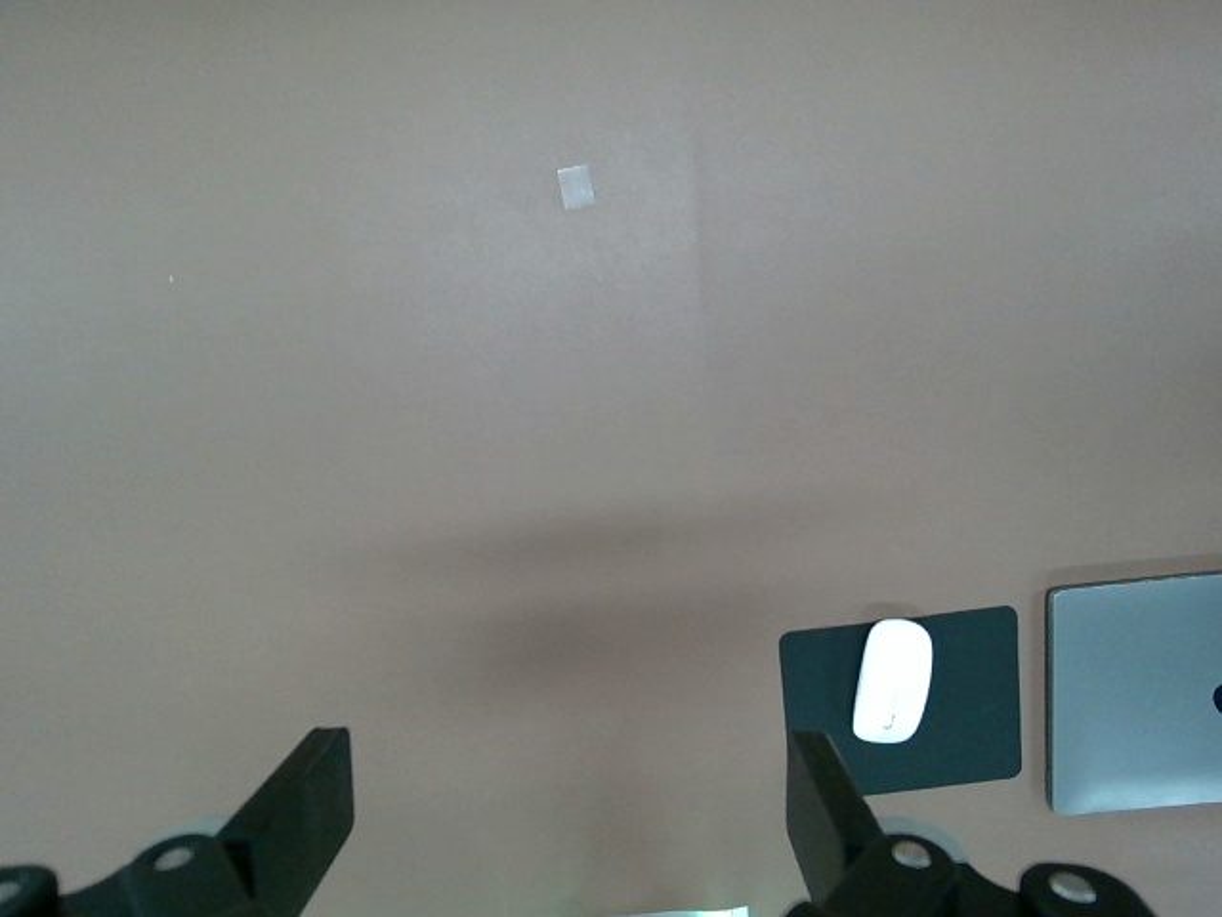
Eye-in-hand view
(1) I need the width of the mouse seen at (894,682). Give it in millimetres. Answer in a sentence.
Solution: A grasp on the mouse seen at (894,682) requires a jaw opening of about 60 mm.
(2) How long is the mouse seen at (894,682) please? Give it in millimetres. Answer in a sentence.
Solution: Tip to tip, the mouse seen at (894,682) measures about 112 mm.
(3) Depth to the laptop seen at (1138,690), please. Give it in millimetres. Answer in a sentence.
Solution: The laptop seen at (1138,690) sits 641 mm from the camera.
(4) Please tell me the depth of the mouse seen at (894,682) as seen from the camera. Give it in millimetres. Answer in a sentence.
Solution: Relative to the camera, the mouse seen at (894,682) sits at a depth of 625 mm.
